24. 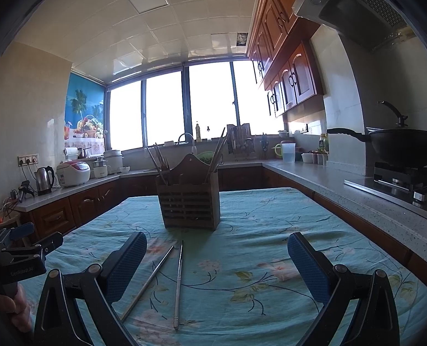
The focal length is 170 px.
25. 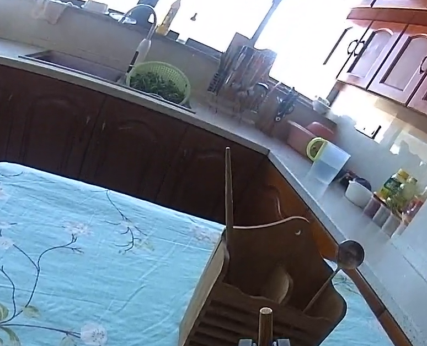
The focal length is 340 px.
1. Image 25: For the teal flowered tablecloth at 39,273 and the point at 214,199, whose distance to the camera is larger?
The point at 214,199.
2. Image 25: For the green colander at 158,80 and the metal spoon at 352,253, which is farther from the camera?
The green colander.
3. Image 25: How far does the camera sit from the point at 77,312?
Around 32.9 centimetres.
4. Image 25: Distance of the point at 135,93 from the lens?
Around 127.4 centimetres.
